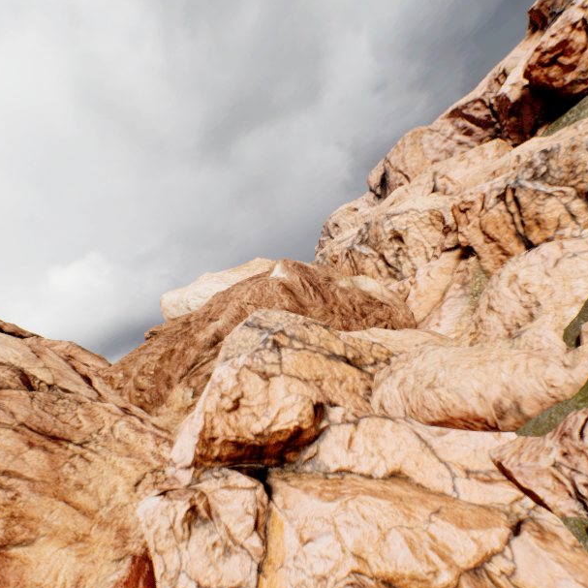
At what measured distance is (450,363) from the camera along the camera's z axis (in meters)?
10.9

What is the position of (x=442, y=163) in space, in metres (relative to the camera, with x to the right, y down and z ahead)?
(29.09, -25.59, 60.05)

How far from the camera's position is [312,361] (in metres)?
13.7

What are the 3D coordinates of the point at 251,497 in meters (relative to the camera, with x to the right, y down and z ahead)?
(-1.31, 6.27, 9.63)

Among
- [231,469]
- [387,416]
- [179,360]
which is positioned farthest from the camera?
[179,360]

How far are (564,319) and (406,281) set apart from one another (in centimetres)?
2537

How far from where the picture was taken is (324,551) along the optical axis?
763 cm

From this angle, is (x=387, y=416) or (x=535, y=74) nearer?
(x=387, y=416)

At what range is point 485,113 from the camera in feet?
239

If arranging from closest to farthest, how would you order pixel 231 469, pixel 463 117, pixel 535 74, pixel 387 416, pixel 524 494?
pixel 524 494
pixel 231 469
pixel 387 416
pixel 535 74
pixel 463 117

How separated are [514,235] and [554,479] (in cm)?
2219

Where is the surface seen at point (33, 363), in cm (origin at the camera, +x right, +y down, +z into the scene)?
(-1298, 349, 1572)

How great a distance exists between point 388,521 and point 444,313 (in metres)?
22.6

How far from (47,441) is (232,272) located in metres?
25.2

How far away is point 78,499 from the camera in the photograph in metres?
9.59

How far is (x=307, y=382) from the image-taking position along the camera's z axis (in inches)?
495

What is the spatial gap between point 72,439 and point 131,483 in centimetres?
320

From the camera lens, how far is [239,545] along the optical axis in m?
8.99

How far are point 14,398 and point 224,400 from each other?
26.2 ft

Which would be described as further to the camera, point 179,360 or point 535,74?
point 535,74

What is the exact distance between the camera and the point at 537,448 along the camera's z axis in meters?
7.93

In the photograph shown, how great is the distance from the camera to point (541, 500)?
7430mm

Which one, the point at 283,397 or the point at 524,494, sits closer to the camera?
the point at 524,494
